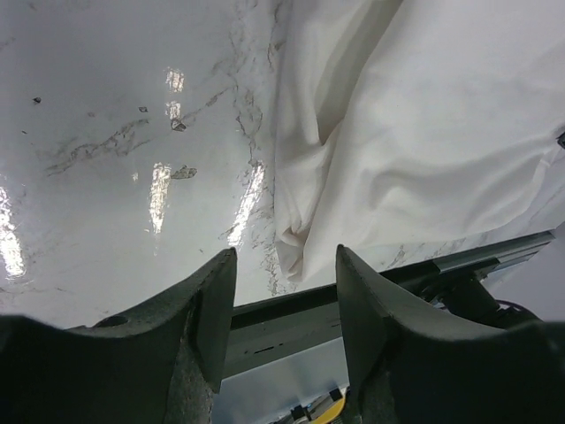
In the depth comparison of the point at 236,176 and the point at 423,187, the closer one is the point at 236,176.
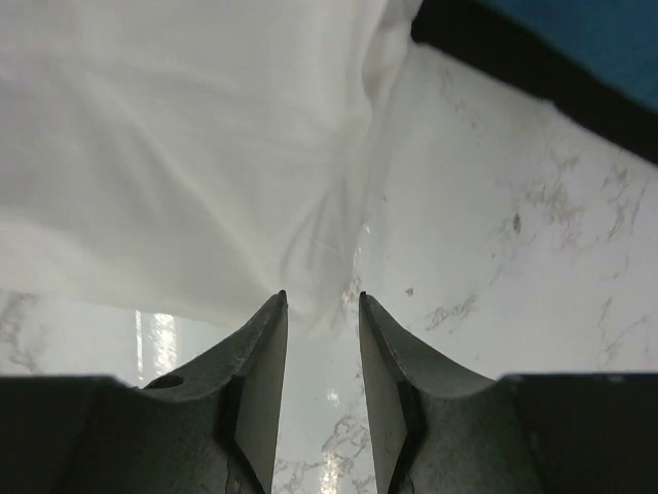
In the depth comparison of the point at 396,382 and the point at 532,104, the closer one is the point at 396,382.
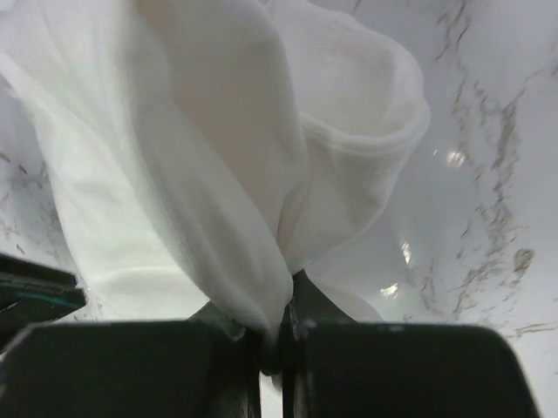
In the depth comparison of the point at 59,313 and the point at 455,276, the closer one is the point at 455,276.
